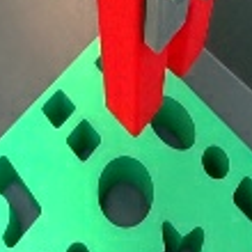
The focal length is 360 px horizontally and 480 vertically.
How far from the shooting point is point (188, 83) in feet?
1.47

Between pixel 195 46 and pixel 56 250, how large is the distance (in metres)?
0.20

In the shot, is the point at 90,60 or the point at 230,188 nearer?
the point at 230,188

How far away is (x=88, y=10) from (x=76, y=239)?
25.1cm

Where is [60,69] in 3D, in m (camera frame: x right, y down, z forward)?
(-0.083, -0.054, 0.448)

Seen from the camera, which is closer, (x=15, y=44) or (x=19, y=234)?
(x=19, y=234)

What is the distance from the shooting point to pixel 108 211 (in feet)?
1.26

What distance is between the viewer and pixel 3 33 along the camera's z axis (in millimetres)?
466

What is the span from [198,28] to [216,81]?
0.27 metres

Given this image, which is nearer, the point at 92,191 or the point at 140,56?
the point at 140,56

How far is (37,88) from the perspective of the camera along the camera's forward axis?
0.44 m

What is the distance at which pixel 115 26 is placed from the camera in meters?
0.15

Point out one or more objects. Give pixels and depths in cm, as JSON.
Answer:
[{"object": "red block", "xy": [134, 12], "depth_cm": 13.4}, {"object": "board", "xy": [67, 207], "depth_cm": 33.7}]

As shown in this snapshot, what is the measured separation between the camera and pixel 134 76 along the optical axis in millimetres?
164

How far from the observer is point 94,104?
0.38 m

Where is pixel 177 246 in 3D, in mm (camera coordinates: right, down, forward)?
(48, 84, 349)

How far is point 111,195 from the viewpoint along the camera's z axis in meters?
0.39

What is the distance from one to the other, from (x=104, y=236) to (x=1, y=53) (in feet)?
0.78
